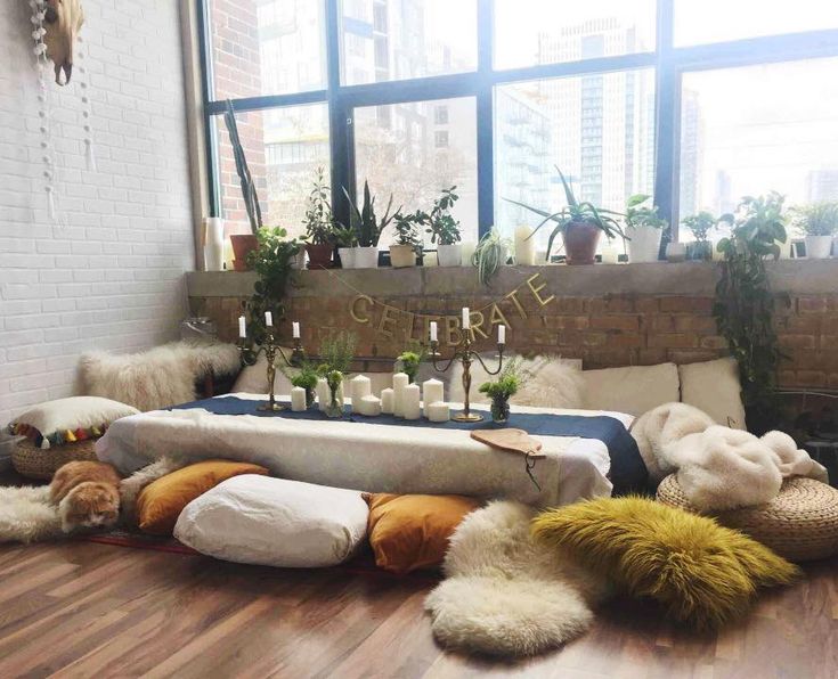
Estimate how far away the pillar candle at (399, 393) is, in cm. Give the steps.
Opposite edges: (399, 372), (401, 416)
Real span: about 19.7 cm
Span in the image = sqrt((401 - 399)^2 + (416 - 372)^2) = 44 px
Focal length: about 740 px
Depth = focal length * real span / span in the image = 740 * 19.7 / 44 = 331.3 cm
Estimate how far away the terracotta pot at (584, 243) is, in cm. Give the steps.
Opposite edges: (581, 221), (581, 265)
Real span: about 24.7 cm
Span in the image = 265 - 221 = 44 px
Depth = focal length * real span / span in the image = 740 * 24.7 / 44 = 415.4 cm
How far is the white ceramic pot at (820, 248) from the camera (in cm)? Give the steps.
Opposite edges: (804, 242), (832, 242)
Real span: about 14.3 cm
Span in the image = 832 - 804 = 28 px
Depth = focal length * real span / span in the image = 740 * 14.3 / 28 = 377.9 cm
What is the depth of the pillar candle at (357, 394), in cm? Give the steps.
Opposite edges: (357, 375), (358, 412)
Real span: about 17.6 cm
Span in the image = sqrt((358 - 357)^2 + (412 - 375)^2) = 37 px
Depth = focal length * real span / span in the image = 740 * 17.6 / 37 = 352.0 cm
